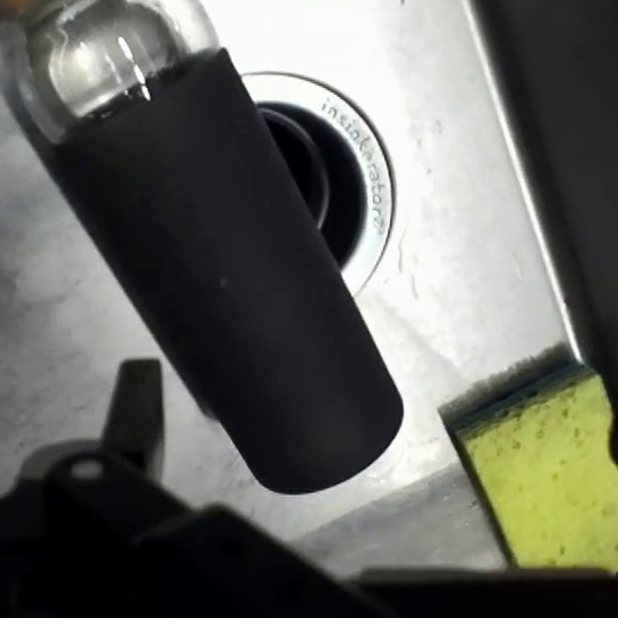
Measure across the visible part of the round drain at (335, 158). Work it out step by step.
Physical span ≈ 9.1 cm
Edges: (294, 76), (382, 251)
Span in the image = √((382 − 294)² + (251 − 76)²) = 196 px
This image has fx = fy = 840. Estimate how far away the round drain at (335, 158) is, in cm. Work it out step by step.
Depth = focal length × physical span ÷ span in the image = 840 × 9.1 ÷ 196 = 39.0 cm
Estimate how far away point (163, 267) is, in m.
0.31
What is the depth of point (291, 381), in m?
0.33
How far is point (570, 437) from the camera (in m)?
0.42
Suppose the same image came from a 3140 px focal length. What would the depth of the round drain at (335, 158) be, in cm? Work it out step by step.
Depth = focal length × physical span ÷ span in the image = 3140 × 9.1 ÷ 196 = 145.8 cm
